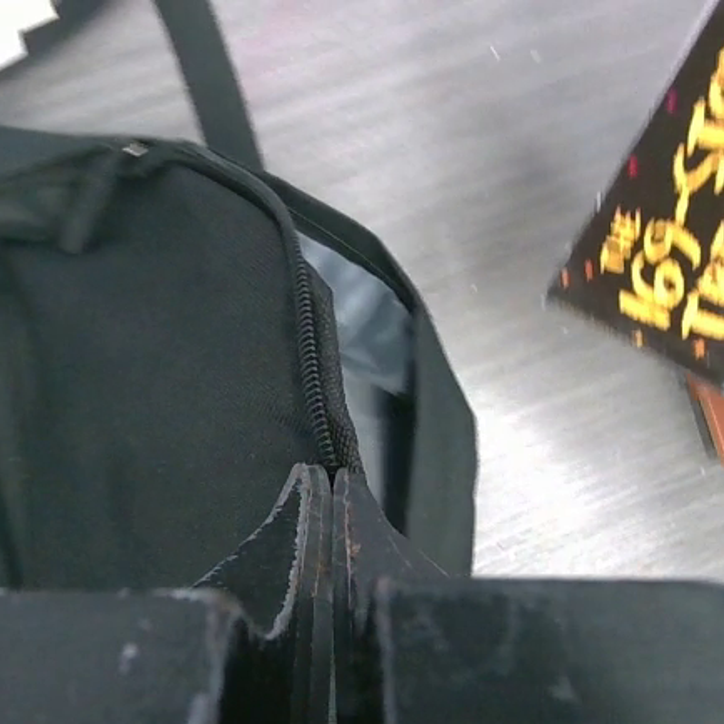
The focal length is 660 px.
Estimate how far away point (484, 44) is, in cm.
32.8
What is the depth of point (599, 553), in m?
0.352
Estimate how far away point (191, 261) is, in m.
0.294
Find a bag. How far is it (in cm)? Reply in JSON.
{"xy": [89, 342], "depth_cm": 30.0}
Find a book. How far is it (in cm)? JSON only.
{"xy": [723, 254], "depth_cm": 20.2}
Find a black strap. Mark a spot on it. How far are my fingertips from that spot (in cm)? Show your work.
Where the fingertips would meet: at (330, 484), depth ≈ 14.9 cm
Black strap: at (222, 125), depth ≈ 31.7 cm
Forward = object depth - fingertip depth = 31.7 - 14.9 = 16.8 cm
Right of the fingertips ≈ -5.6 cm
Down from the fingertips ≈ -15.3 cm
Distance = √(forward² + right² + down²) = √(16.8² + (-5.6)² + (-15.3)²) = 23.4 cm
